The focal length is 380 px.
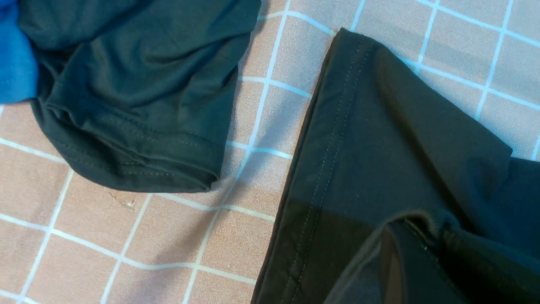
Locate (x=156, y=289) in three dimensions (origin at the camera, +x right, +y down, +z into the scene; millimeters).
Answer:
(-67, 78, 225)

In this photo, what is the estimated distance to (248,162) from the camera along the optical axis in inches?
9.05

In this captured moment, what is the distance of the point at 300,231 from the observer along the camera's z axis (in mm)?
234

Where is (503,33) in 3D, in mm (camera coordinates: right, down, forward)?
(157, -83, 257)

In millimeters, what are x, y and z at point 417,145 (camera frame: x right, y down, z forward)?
(92, -7, 239)

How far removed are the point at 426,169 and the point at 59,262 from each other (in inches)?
8.90

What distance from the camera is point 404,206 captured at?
0.24 meters

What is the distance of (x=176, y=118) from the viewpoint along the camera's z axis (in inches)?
8.75

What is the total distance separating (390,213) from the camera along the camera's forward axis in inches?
9.38

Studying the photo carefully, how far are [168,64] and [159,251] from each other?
0.11 m

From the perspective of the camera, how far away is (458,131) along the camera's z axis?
0.24 metres

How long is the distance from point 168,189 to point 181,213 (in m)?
0.02

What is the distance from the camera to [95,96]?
0.707 feet

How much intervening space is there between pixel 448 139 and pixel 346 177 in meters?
0.07

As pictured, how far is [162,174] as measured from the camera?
0.22m

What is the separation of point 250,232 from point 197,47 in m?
0.12

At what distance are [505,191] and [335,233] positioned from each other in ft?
0.38

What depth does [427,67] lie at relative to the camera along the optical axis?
0.832ft
